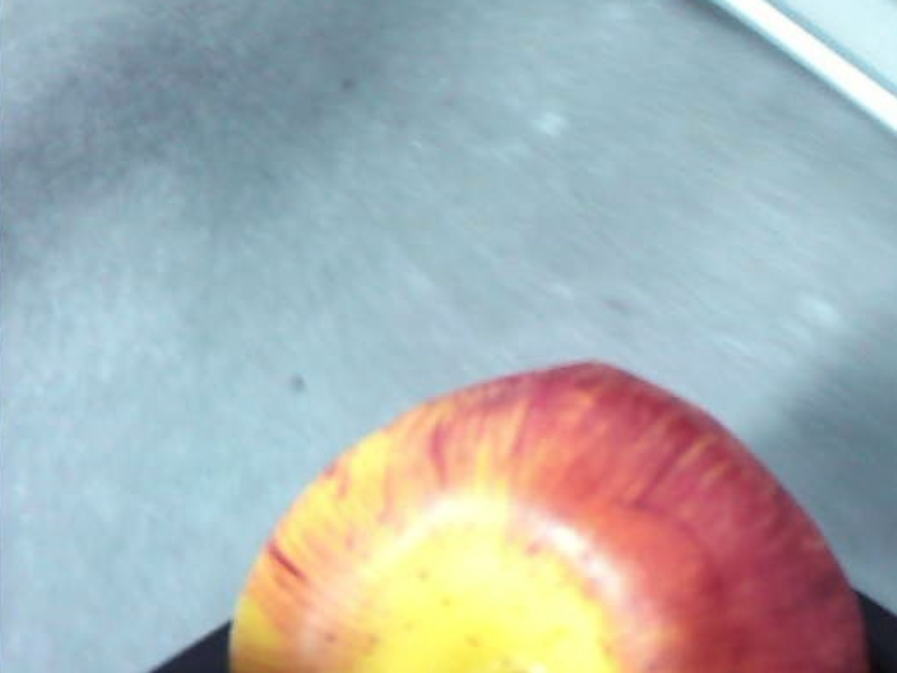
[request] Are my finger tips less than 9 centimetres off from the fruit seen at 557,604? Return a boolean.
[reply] True
